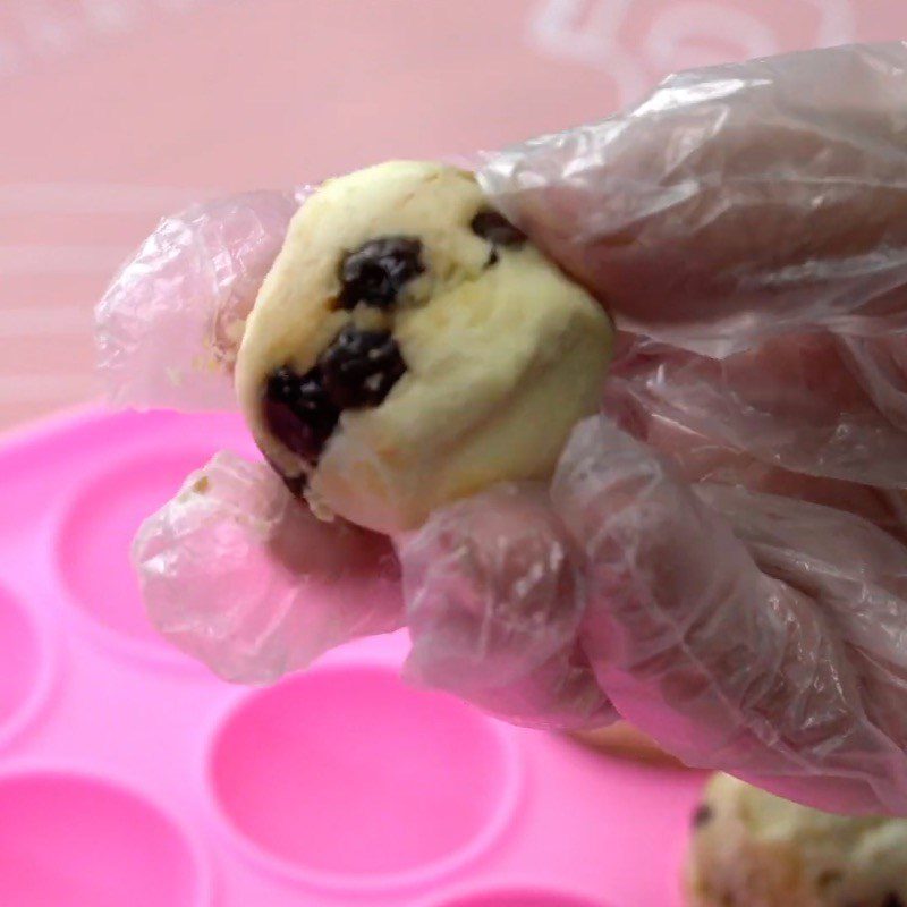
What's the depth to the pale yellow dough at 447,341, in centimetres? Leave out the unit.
20.2
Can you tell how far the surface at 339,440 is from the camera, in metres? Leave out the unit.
0.204
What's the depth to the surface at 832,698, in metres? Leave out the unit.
0.219
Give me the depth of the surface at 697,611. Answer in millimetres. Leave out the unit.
206
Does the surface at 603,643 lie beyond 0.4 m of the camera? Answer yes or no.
no
